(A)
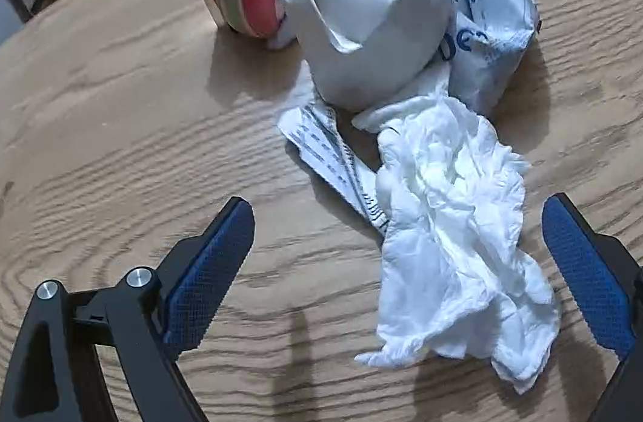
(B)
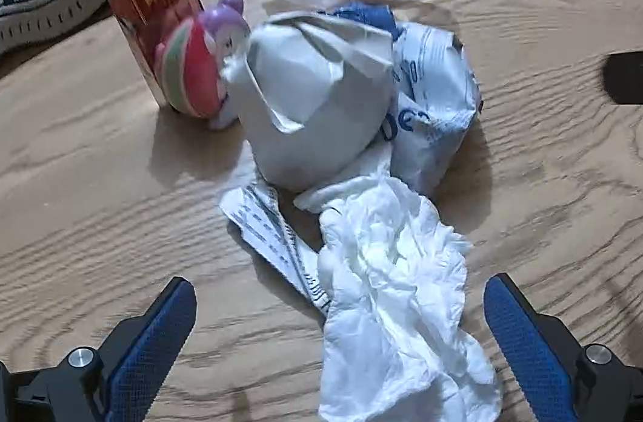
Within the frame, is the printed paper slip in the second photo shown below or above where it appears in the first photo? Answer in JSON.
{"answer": "below"}
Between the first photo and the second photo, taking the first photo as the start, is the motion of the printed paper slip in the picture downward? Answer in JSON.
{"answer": "yes"}
